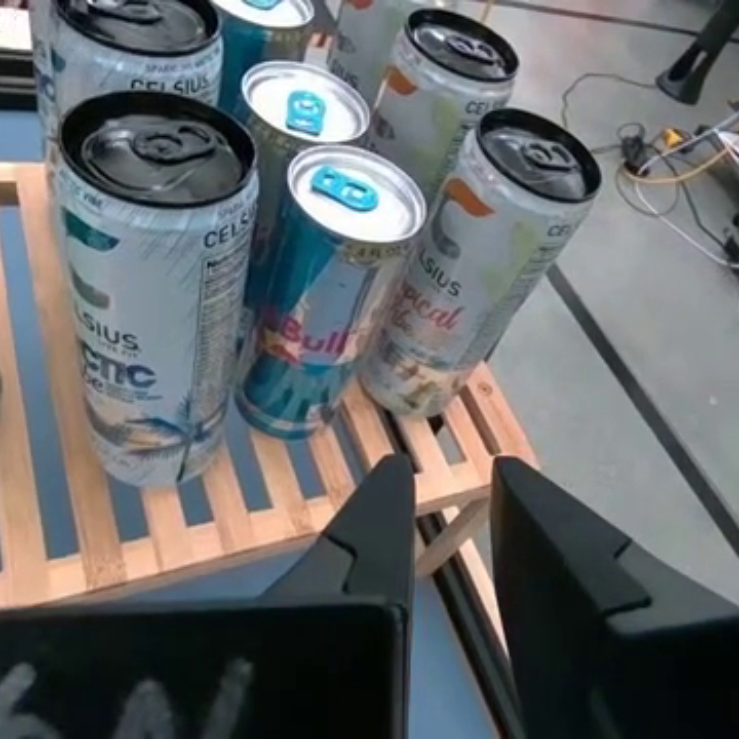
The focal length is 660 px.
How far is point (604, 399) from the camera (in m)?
1.932
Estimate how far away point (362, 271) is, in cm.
23.8
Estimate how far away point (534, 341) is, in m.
1.974
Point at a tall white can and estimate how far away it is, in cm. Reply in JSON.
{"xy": [520, 191], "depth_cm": 24.3}
